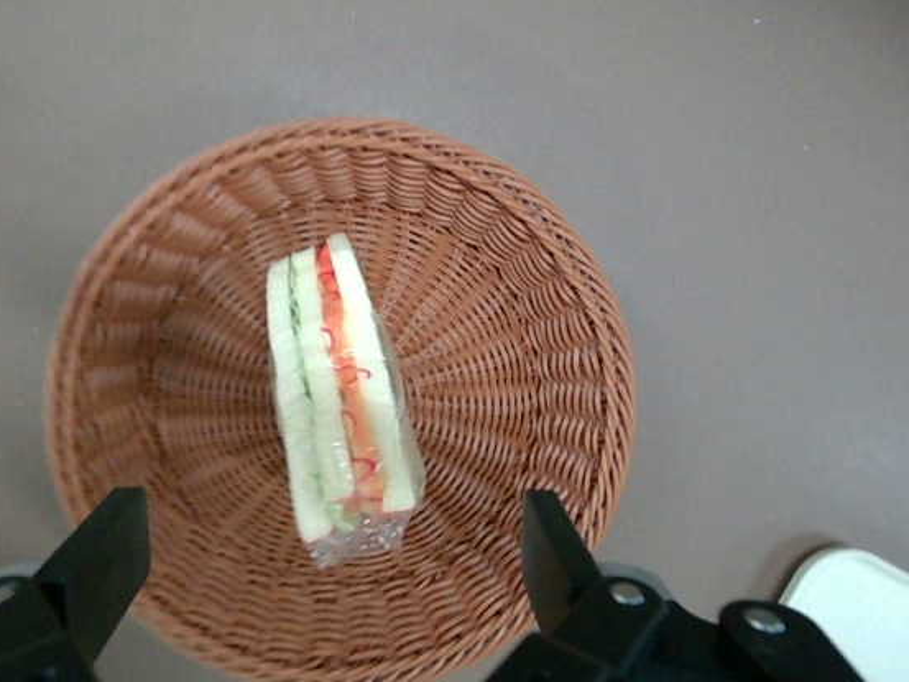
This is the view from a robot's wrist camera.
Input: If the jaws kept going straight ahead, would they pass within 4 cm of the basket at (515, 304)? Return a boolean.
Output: False
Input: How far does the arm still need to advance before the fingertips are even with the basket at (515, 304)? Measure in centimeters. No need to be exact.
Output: Only counting the approach direction, the basket at (515, 304) is forward of the fingertip plane by 20 cm.
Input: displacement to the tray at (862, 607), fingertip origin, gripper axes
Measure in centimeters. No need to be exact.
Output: Relative to the gripper's fingertips, the tray at (862, 607) is positioned 31 cm right, 18 cm down and 20 cm forward.
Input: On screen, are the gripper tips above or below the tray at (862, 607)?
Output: The gripper tips appear above the tray at (862, 607) in the photo.
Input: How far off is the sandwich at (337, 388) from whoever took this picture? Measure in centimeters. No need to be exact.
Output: From the viewpoint of this photo, the sandwich at (337, 388) is 27 cm away.
